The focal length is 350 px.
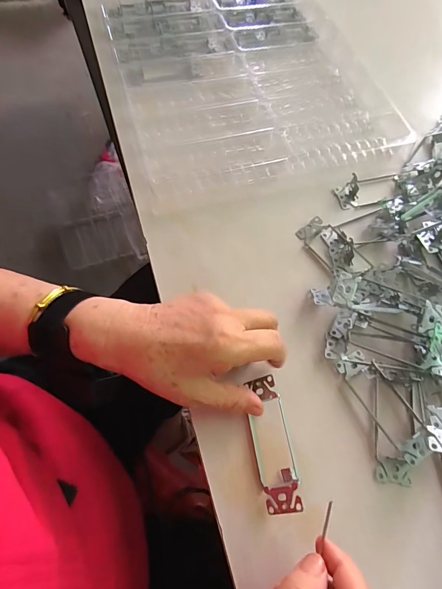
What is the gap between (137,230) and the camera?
122.0 cm

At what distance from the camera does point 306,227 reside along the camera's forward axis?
15.63 inches

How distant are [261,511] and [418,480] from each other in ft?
0.46

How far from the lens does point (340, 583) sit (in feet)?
0.72

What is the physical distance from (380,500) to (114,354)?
250 millimetres

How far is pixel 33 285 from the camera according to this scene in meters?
0.30

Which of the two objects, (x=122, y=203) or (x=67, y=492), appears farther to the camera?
(x=122, y=203)

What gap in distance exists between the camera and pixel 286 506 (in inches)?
10.58

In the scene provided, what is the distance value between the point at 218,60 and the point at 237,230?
0.28 m

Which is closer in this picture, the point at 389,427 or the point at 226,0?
the point at 389,427

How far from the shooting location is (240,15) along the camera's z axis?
1.801ft

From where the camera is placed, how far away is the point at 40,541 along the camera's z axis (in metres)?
0.22

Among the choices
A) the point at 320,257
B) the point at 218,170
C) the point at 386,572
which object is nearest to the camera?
the point at 386,572

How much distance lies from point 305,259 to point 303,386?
0.466 feet

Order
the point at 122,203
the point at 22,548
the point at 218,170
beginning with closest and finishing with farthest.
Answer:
1. the point at 22,548
2. the point at 218,170
3. the point at 122,203

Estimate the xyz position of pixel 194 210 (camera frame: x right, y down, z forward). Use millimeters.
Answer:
(-30, -97, 409)

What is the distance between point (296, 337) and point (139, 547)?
273 mm

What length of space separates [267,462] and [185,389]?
102 mm

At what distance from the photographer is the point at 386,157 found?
0.44m

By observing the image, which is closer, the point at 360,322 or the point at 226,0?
the point at 360,322

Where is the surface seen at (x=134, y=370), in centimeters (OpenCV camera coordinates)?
(-6.3, 5.6, 26.1)

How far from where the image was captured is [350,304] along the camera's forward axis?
0.33 m

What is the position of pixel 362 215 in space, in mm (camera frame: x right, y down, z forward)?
(171, -95, 408)
